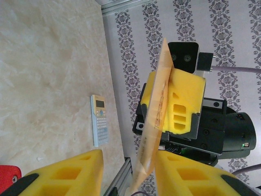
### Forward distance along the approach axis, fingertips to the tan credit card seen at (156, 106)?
19 millimeters

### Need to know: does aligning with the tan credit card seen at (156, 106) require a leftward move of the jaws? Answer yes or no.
no

